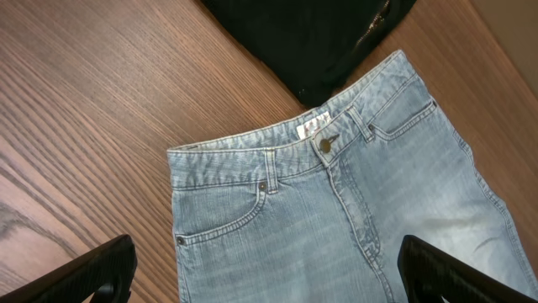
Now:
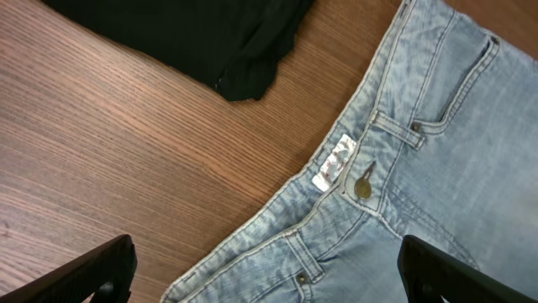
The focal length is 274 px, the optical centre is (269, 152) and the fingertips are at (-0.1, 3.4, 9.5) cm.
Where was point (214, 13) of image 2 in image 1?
[313, 53]
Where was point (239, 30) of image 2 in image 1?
[323, 66]
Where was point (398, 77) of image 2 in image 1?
[372, 93]
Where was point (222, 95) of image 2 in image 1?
[299, 99]
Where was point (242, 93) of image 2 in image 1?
[311, 100]
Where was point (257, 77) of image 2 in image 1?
[322, 93]
